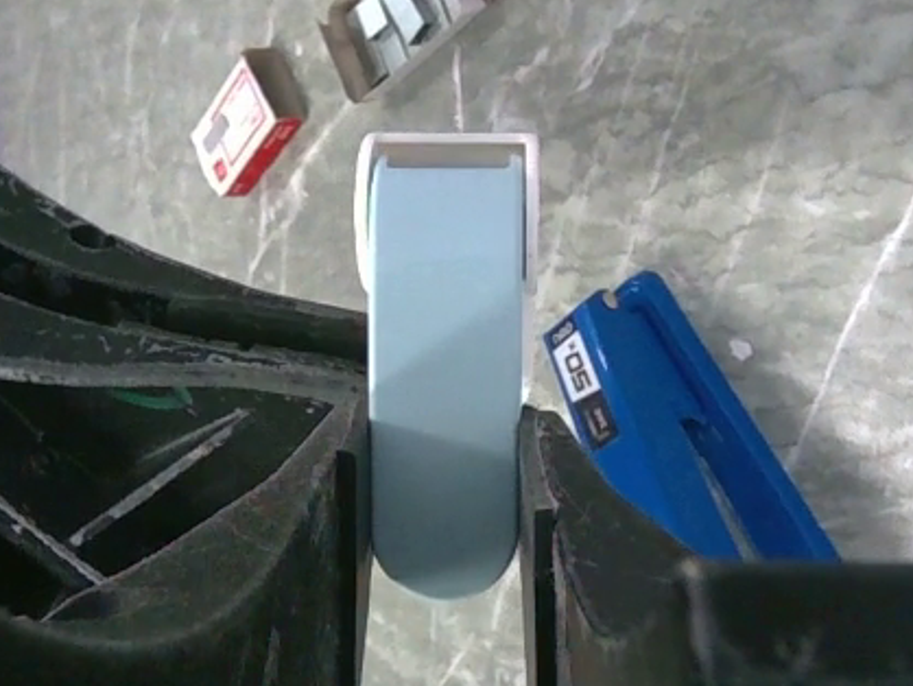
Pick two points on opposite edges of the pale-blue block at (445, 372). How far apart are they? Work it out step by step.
Real size ≈ 2.1 cm
Edge pixels: (370, 372), (520, 372)
Apparent size = 520 - 370 = 150 px
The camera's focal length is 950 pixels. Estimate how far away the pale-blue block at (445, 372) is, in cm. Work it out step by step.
Depth = focal length × real size / apparent size = 950 × 2.1 / 150 = 13.3 cm
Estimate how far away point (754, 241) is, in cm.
27.3
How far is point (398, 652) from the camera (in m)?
0.45
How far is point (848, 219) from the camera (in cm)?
25.2
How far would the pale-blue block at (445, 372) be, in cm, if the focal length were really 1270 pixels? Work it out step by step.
Depth = focal length × real size / apparent size = 1270 × 2.1 / 150 = 17.8 cm
